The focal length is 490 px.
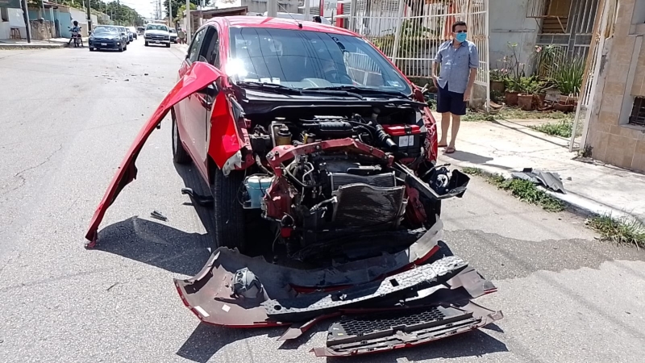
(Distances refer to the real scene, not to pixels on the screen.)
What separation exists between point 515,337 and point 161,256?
8.77 feet

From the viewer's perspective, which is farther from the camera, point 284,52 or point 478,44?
point 478,44

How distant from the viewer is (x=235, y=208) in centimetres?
364

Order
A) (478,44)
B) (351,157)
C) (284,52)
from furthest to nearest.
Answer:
(478,44), (284,52), (351,157)

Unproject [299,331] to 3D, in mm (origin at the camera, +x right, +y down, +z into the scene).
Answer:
(-139, 905, 2943)

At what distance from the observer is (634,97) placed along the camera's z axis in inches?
258

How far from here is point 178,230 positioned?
4.39m

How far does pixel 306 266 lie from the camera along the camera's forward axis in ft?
12.5

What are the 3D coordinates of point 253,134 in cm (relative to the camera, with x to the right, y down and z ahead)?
(-50, -34, 353)

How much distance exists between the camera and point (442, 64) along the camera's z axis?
7.66 meters

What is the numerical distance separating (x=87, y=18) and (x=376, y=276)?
60.5 m

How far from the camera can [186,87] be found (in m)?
3.91

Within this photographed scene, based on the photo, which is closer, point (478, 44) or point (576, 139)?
point (576, 139)

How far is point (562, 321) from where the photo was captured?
327cm

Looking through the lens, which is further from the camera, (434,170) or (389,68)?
(389,68)

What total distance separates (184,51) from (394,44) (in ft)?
80.6

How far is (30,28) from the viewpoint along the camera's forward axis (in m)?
34.8

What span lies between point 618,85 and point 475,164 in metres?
2.18

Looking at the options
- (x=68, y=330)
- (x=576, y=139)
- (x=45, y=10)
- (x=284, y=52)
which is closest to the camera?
(x=68, y=330)

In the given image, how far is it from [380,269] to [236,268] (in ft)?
3.33

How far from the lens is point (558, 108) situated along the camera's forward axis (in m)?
10.9

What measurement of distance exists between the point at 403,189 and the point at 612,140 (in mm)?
4909

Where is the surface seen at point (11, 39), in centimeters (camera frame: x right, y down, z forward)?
(-2155, -987, 3372)
